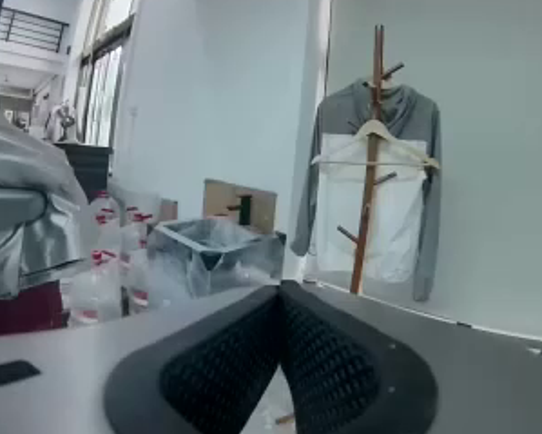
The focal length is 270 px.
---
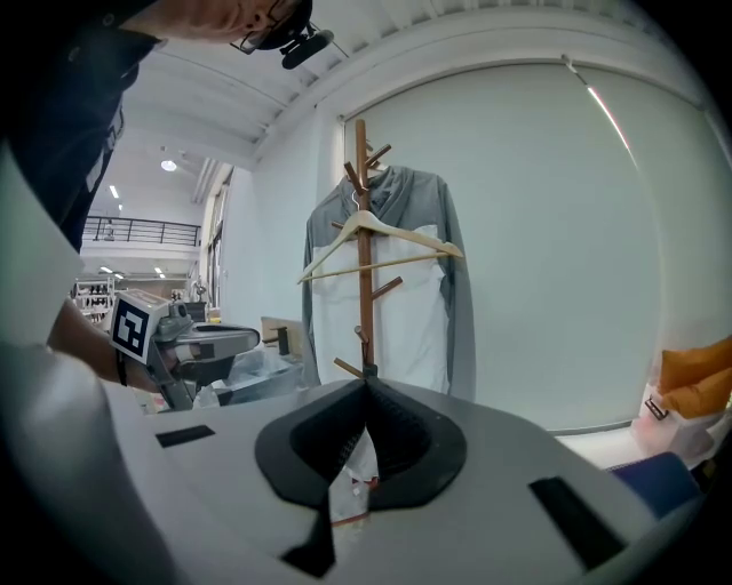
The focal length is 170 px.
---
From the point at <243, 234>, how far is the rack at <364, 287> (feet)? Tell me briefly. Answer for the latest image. 6.3 feet
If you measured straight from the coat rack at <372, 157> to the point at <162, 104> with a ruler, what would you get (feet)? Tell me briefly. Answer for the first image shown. Somewhere around 6.4 feet.
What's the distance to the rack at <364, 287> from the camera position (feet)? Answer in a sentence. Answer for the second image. It's about 1.4 feet away.
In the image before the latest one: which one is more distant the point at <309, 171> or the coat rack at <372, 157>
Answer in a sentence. The point at <309, 171> is deeper.
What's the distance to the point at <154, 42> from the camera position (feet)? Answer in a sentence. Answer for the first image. It's roughly 7.3 feet from the lens.
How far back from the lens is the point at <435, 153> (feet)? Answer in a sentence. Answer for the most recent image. That's 2.3 feet.
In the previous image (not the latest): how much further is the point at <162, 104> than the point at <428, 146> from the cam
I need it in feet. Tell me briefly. About 4.4 feet.
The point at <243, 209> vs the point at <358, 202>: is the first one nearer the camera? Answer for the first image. nope
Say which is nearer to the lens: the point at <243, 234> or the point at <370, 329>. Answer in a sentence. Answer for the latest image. The point at <370, 329> is nearer.
